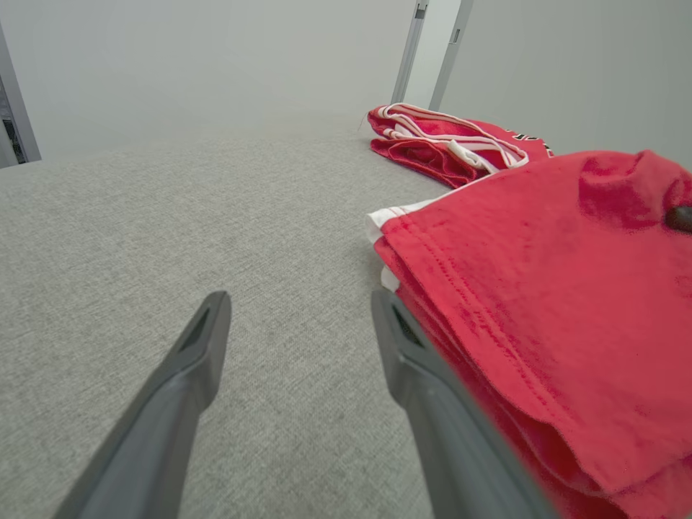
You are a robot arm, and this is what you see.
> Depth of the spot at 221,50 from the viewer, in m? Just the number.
0.653
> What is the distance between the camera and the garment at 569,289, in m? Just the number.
0.165
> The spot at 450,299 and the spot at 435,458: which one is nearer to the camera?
spot at 435,458
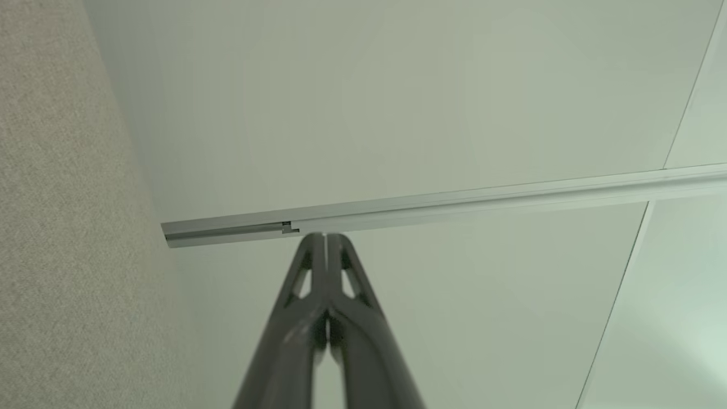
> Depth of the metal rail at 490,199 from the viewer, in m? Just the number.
0.816
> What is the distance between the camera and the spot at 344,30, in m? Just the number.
0.623
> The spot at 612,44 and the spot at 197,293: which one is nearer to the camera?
spot at 612,44
